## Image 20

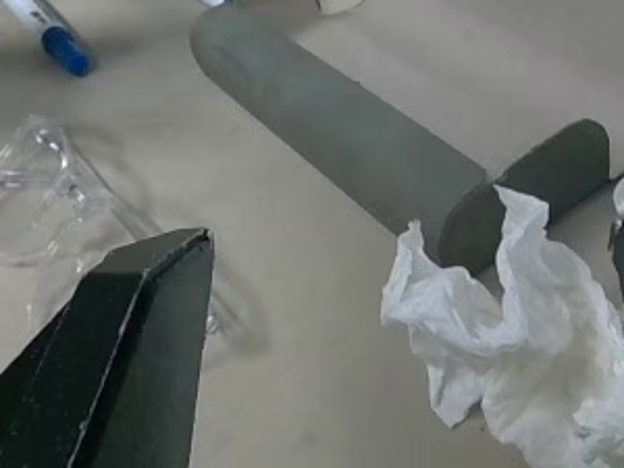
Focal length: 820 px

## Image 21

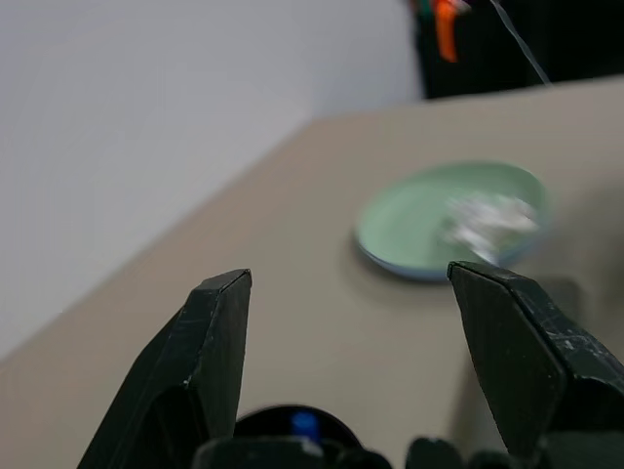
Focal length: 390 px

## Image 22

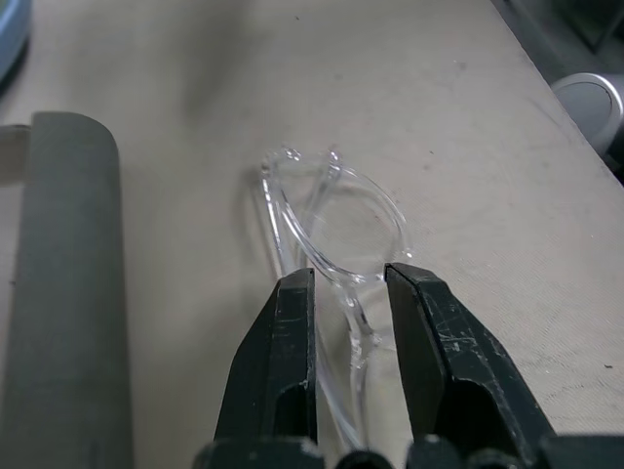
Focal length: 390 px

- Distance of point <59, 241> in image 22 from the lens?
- about 99 mm
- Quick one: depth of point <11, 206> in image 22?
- about 134 mm
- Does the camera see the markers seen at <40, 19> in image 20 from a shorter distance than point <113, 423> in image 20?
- nope
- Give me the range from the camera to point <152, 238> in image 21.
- about 644 mm
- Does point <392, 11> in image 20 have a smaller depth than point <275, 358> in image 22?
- nope
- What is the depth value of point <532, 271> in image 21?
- about 331 mm
